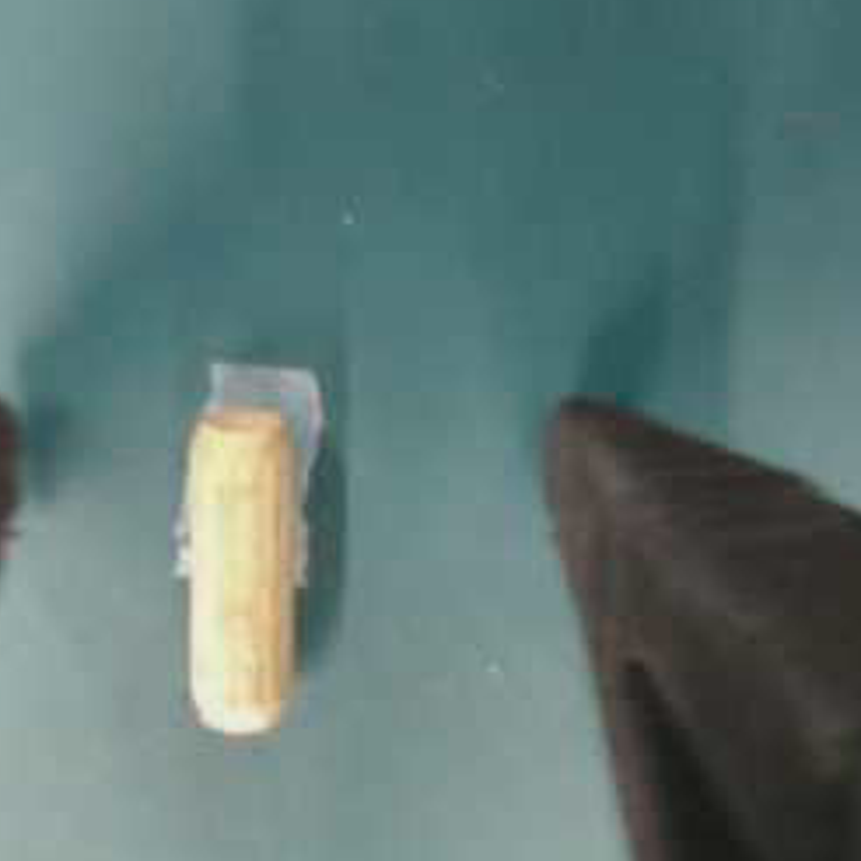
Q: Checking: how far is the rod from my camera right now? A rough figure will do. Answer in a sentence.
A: The rod lies at roughly 17 centimetres from the camera.
